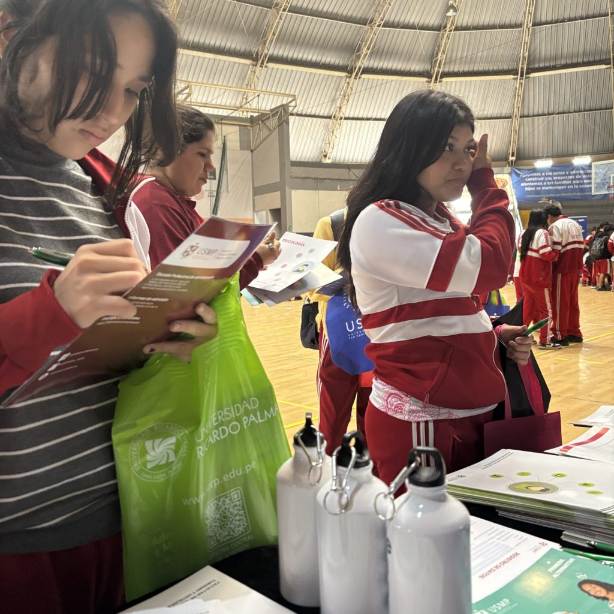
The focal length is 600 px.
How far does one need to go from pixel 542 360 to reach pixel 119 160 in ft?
17.6

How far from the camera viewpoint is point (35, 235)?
813 mm

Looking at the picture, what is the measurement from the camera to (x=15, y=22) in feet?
2.53

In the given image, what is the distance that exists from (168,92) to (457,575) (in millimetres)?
840

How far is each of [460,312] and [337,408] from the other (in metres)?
1.17

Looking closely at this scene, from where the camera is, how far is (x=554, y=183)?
1808 centimetres

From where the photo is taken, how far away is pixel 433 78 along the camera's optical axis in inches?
647

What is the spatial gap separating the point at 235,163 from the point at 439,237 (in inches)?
578

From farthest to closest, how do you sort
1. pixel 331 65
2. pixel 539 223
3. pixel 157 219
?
pixel 331 65
pixel 539 223
pixel 157 219

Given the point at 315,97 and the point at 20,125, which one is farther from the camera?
the point at 315,97

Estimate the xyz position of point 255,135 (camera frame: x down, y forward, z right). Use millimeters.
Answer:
(-4462, 15461, -1332)

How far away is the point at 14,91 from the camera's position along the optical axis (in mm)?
783

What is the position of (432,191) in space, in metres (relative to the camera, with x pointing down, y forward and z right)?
(-0.27, 1.38, 0.29)

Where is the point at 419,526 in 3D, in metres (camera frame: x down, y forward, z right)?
(0.19, 0.52, 0.10)

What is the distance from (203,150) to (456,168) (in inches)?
36.1

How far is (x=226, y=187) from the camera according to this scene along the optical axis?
49.9ft

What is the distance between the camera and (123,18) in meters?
0.80

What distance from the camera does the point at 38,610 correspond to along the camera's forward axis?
83 cm

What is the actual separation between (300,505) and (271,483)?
17cm

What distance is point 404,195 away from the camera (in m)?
1.39

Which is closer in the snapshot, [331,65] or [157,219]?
[157,219]

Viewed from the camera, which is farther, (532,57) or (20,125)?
(532,57)

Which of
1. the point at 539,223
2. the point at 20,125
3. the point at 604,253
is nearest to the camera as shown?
the point at 20,125
